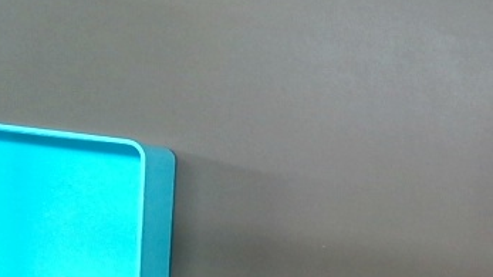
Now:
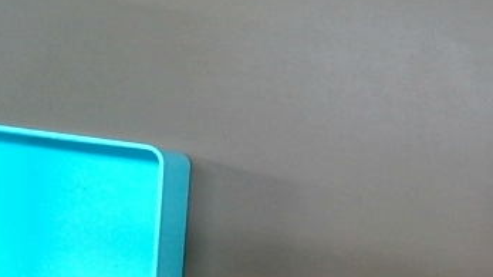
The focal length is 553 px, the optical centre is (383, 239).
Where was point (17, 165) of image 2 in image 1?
[0, 162]
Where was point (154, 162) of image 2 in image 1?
[135, 157]
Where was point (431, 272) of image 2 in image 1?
[420, 265]
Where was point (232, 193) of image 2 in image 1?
[218, 188]
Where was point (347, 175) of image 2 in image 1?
[334, 168]
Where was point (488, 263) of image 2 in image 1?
[477, 256]
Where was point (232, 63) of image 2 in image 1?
[215, 56]
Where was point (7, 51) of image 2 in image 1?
out of view
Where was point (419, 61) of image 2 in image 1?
[405, 52]
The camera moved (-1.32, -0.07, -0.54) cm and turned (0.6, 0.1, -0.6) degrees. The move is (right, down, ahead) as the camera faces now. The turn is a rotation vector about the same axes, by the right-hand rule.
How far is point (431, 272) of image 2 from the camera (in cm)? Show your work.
In image 1: (420, 265)
Lens distortion: small
With the camera's turn undone = (420, 265) rotated by (-0.6, -0.1, 0.6) degrees = (419, 271)
Parallax in x = 419 - 431 = -12 px
Pixels from centre = 419 - 383 = 36 px
Depth = (focal length * move right - pixels from centre * move ahead) / parallax = (553 * (-1.32) - 36 * (-0.54)) / (-12) = (-729.96 - (-19.44)) / (-12) = -710.52 / (-12) = 59.2 cm
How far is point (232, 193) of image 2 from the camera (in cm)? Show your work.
In image 1: (218, 188)
Lens distortion: small
With the camera's turn undone = (218, 188) rotated by (-0.6, -0.1, 0.6) degrees = (218, 192)
Parallax in x = 218 - 232 = -14 px
Pixels from centre = 218 - 383 = -165 px
Depth = (focal length * move right - pixels from centre * move ahead) / parallax = (553 * (-1.32) - (-165) * (-0.54)) / (-14) = (-729.96 - 89.1) / (-14) = -819.06 / (-14) = 58.5 cm
